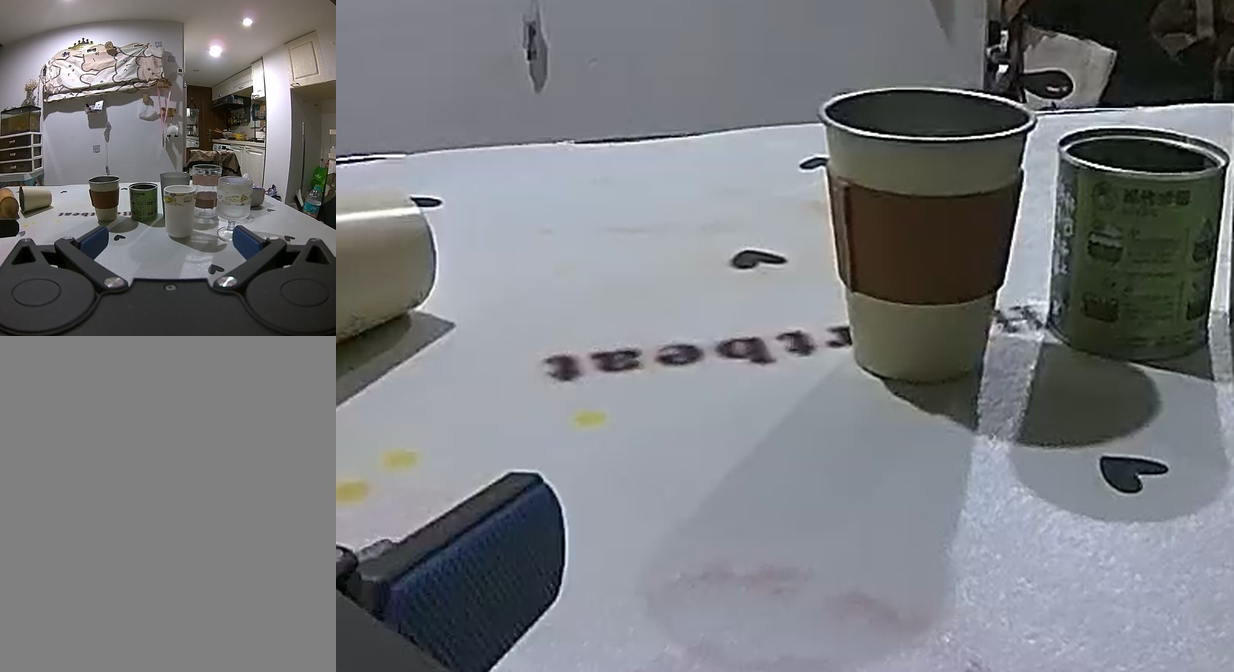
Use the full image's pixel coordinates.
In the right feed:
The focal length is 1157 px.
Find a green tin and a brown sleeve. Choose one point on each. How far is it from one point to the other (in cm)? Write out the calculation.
Green tin: pixel (1137, 241), depth ≈ 46.2 cm
Brown sleeve: pixel (925, 234), depth ≈ 42.3 cm
Offset across the image ≈ 8.5 cm
Depth offset = 46.2 - 42.3 = 3.9 cm
Total distance = sqrt(offset across the image^2 + depth offset^2) = sqrt(8.5^2 + 3.9^2) = 9.4 cm
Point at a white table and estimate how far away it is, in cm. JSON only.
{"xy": [670, 481], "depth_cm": 37.3}
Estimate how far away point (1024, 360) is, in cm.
47.5
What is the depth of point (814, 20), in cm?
140.5
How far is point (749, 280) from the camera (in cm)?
54.4
